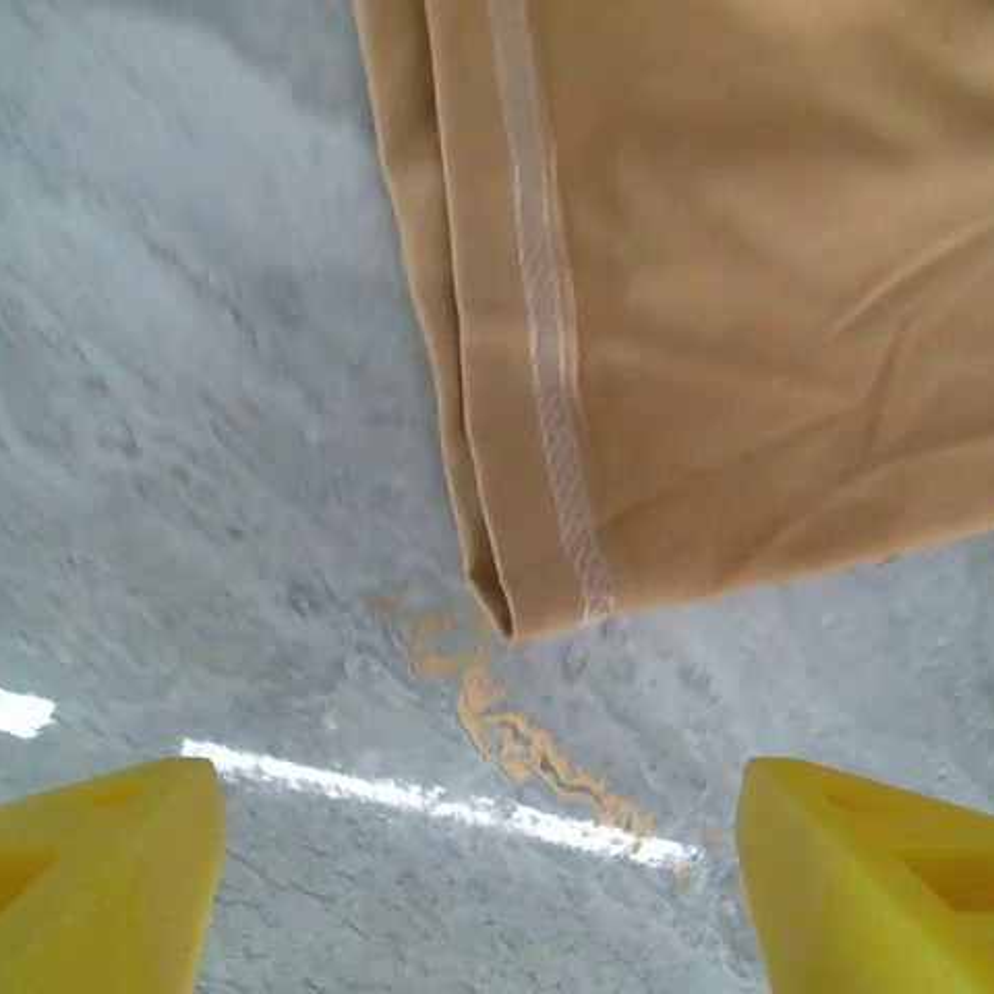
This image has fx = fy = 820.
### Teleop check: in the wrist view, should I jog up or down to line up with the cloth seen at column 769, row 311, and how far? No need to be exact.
Jog 4 cm up.

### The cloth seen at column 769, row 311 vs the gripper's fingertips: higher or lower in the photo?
In the photo, the cloth seen at column 769, row 311 appears higher than the gripper's fingertips.

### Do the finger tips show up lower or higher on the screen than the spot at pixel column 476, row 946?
In the photo, the finger tips appear higher than the spot at pixel column 476, row 946.

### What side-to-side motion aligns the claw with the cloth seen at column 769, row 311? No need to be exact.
Looks like 5 cm right.

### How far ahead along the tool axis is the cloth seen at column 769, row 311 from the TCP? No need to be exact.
The cloth seen at column 769, row 311: 7 cm.

